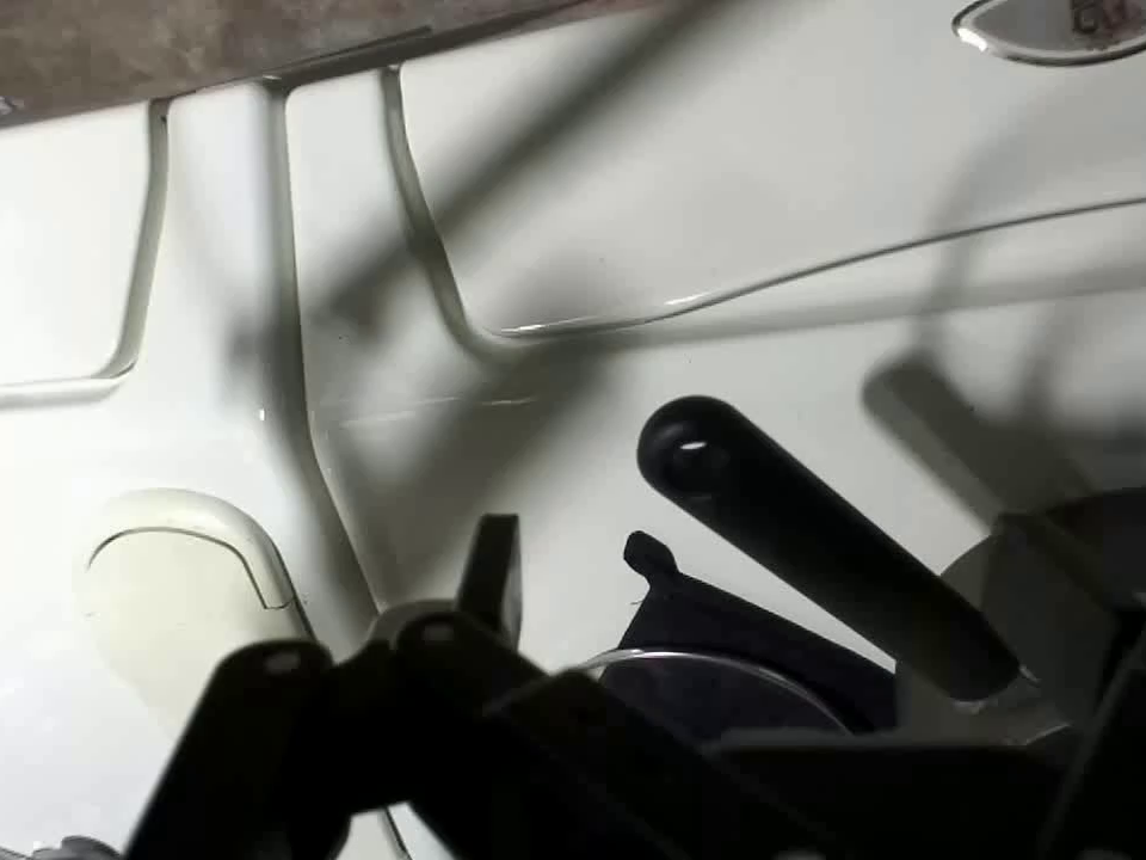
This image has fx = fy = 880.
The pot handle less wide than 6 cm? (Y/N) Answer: Y
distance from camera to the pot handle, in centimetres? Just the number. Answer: 22.4
